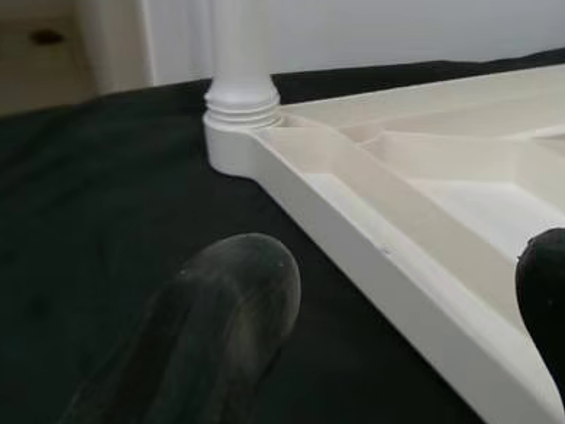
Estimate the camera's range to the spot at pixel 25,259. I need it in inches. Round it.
About 12 in from the camera.
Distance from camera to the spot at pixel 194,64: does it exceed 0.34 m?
Yes.
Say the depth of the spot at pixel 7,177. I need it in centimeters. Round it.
Somewhere near 40 cm.
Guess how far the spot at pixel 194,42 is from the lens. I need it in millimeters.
It's 549 mm away.
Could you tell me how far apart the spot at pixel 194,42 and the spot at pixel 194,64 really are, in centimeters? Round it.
It's about 2 cm.
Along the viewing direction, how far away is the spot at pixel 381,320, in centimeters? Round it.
Looks like 26 cm.
